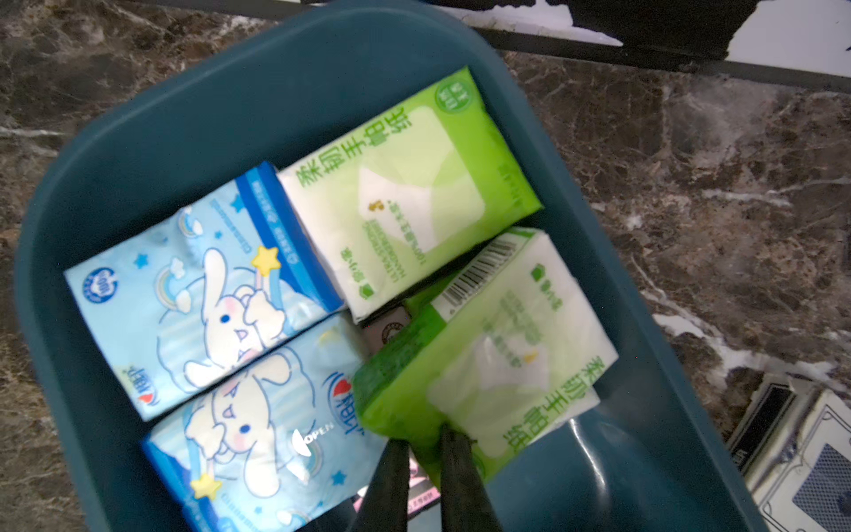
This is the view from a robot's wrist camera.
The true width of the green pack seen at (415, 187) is 49 mm.
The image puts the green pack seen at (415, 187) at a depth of 94 mm.
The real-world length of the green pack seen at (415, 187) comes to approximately 69 mm.
